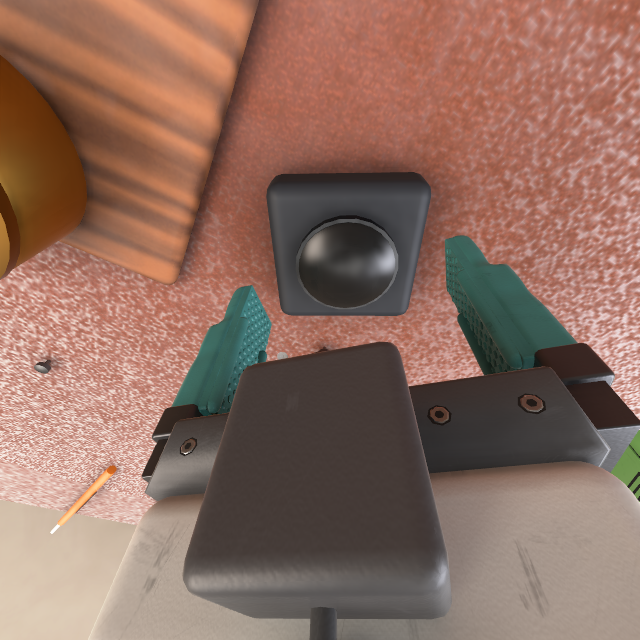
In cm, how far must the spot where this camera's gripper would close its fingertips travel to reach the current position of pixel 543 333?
8.9

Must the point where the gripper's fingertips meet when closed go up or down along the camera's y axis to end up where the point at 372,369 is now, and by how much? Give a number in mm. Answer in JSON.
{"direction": "down", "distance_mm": 26}

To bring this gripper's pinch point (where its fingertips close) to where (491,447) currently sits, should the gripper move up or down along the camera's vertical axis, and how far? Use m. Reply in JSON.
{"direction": "down", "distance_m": 0.041}

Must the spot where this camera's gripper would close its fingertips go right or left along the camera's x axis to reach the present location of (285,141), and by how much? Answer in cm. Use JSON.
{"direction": "left", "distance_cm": 3.4}

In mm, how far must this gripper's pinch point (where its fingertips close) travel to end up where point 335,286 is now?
22

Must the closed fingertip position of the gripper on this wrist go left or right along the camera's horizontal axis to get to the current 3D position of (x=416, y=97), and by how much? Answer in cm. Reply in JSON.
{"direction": "right", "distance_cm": 3.5}

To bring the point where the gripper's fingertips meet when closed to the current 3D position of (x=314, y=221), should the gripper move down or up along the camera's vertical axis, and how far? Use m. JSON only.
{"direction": "up", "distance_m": 0.037}

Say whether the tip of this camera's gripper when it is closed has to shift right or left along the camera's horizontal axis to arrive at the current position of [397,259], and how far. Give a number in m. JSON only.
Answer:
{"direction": "right", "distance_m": 0.030}

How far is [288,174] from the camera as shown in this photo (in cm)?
17.3

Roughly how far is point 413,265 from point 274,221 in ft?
0.283

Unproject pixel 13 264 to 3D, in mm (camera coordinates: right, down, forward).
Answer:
(-146, -26, 145)

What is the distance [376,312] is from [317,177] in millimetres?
93

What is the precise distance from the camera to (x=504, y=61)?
14.6 cm

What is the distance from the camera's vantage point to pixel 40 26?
0.133 meters

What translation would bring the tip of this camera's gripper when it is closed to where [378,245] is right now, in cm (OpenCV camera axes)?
(1.7, -2.3, 0.8)

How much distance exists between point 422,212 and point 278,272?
0.297ft

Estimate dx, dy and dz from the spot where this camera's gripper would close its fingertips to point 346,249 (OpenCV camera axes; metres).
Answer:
(0.000, -0.020, 0.007)

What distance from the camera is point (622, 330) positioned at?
0.818 ft

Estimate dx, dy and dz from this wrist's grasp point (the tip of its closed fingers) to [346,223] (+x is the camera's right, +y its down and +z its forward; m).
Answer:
(-0.001, -0.033, 0.004)

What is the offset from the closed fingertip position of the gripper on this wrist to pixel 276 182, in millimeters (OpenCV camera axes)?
(-38, -56, 6)
